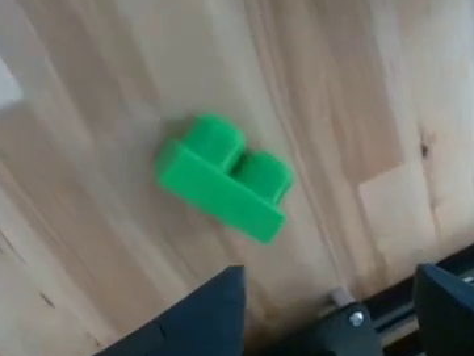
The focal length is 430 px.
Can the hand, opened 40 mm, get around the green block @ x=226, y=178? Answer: No.
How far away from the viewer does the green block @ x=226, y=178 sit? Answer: About 194 mm.
